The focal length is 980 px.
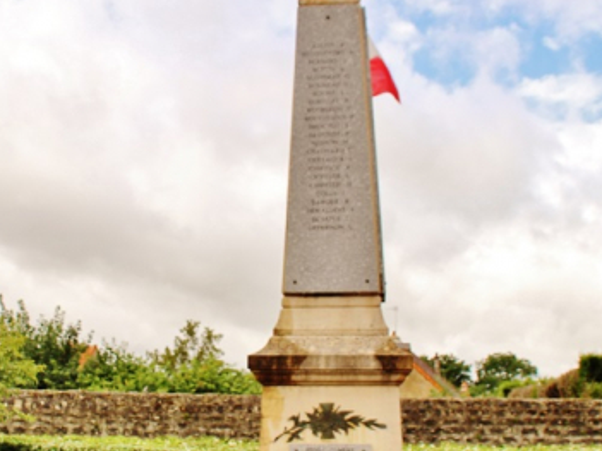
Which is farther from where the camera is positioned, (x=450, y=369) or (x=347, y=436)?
(x=450, y=369)

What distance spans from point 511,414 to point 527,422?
0.26 meters

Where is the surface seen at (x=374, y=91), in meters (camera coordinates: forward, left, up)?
(7.20, -0.53, 0.96)

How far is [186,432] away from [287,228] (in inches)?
376

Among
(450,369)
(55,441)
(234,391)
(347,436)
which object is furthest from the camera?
(450,369)

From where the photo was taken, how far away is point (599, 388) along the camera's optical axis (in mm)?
19040

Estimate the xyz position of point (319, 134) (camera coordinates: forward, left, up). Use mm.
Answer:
(6503, -119, 595)

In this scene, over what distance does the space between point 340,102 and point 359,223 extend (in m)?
0.84

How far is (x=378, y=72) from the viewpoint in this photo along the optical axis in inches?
287

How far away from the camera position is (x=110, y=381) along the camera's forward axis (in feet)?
61.6

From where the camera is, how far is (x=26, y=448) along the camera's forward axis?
501 inches

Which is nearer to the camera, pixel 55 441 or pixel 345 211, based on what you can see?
pixel 345 211

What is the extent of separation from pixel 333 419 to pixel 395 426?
1.22 ft

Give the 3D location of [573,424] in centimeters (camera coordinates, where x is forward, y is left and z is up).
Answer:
(1528, -417, -306)

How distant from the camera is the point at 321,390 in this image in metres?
5.96

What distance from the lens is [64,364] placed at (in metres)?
20.3

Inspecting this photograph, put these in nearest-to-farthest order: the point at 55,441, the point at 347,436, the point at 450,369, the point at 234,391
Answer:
the point at 347,436 < the point at 55,441 < the point at 234,391 < the point at 450,369

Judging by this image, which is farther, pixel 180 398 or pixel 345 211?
pixel 180 398

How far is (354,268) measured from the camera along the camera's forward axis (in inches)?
246

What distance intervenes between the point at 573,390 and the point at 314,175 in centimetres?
1525

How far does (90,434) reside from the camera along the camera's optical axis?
15104mm

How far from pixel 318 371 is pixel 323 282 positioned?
2.00 ft

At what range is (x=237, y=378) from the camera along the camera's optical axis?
18413mm
